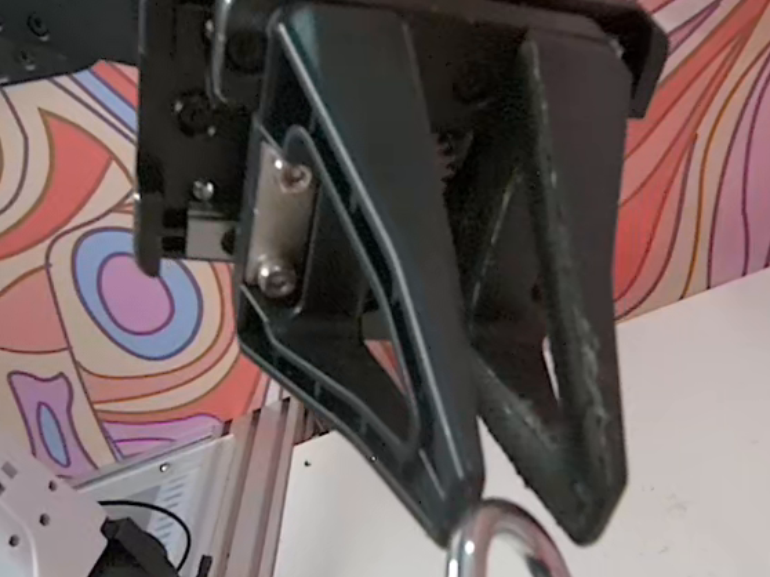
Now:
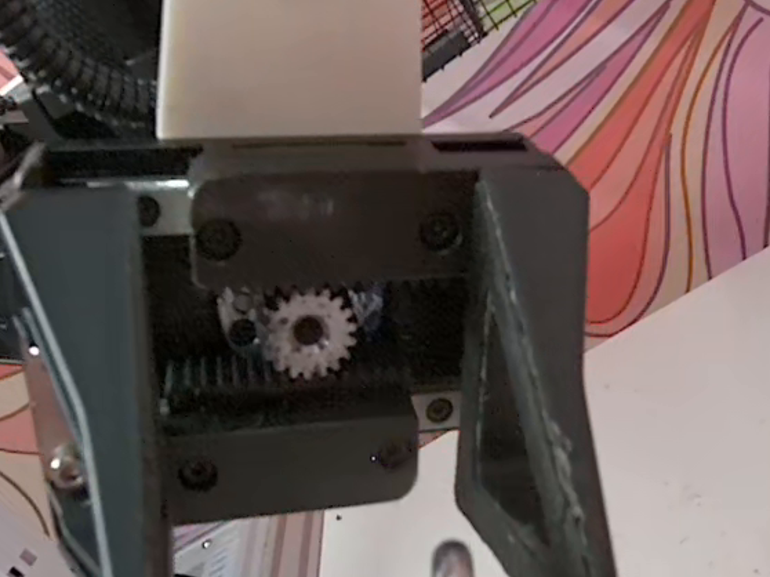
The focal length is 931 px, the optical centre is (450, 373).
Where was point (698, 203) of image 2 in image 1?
[711, 208]
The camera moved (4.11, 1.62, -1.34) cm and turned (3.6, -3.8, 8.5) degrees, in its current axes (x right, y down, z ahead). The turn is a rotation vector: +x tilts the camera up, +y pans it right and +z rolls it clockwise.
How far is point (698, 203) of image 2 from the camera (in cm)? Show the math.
Match in image 1: (711, 208)
Lens distortion: small, but non-square pixels can throw off triangulation
Depth ~ 75.2 cm
